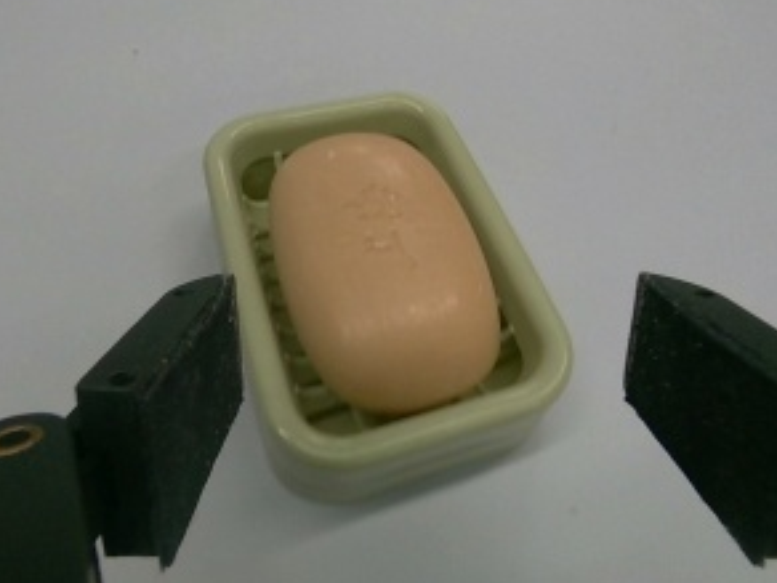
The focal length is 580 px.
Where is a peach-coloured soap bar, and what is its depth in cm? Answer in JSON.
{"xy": [379, 254], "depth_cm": 14.7}
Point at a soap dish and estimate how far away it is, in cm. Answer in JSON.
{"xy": [347, 453], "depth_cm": 13.5}
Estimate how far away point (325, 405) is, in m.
0.153
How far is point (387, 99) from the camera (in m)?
0.203
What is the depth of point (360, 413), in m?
0.147
